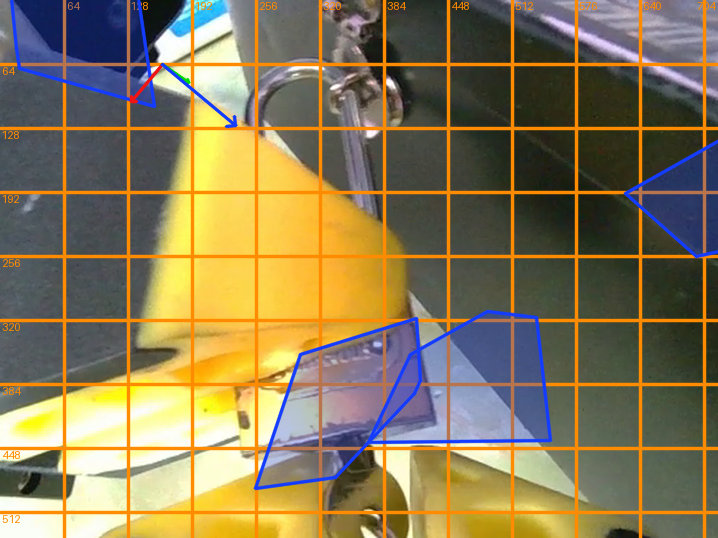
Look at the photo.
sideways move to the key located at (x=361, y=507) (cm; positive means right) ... -0.2
